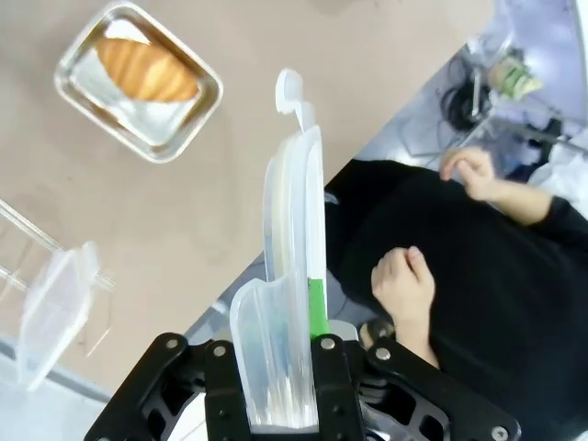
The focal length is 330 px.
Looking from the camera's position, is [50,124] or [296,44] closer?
[50,124]

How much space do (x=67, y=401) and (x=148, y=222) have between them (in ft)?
5.643

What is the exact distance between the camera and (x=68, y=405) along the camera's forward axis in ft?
4.503

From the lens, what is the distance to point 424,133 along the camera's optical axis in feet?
6.082

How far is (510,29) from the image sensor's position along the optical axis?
5.475 feet

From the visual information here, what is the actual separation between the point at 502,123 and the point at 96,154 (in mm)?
2545

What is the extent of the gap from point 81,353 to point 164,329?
6.36 inches

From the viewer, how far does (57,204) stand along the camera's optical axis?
1.215ft

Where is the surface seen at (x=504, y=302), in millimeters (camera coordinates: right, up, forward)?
(345, -122, 463)

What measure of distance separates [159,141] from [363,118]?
13.14 inches

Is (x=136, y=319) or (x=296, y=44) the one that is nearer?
(x=296, y=44)

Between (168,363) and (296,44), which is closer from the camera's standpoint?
(168,363)

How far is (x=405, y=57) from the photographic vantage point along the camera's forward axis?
53.2cm

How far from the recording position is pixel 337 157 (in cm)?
55.2

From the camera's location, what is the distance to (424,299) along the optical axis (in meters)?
0.519

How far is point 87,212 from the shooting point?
39.6 cm

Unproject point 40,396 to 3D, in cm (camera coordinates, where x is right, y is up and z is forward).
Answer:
(-133.3, -88.9, 123.3)

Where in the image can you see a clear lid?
(291, 230)
